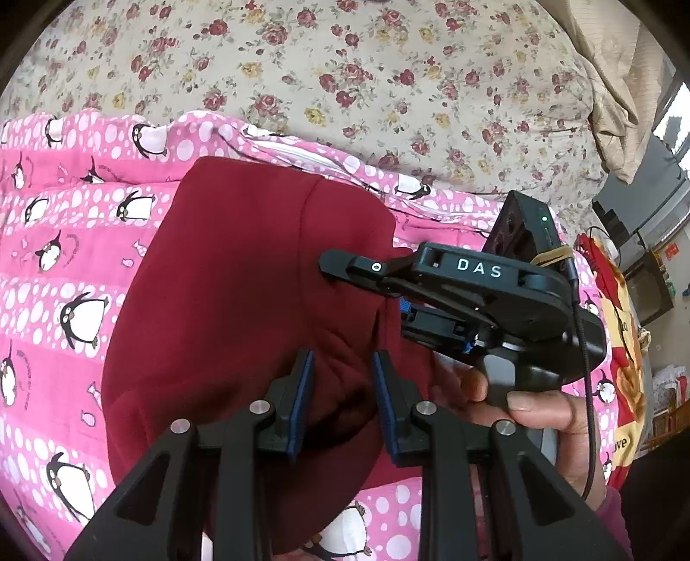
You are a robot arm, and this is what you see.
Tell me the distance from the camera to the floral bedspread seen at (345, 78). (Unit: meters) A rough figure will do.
0.25 m

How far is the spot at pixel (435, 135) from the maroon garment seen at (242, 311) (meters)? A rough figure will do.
0.32 m

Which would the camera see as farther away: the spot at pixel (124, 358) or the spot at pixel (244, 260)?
the spot at pixel (244, 260)

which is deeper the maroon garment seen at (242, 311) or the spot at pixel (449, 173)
the spot at pixel (449, 173)

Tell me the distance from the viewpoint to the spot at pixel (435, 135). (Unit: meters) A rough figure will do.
0.30 m

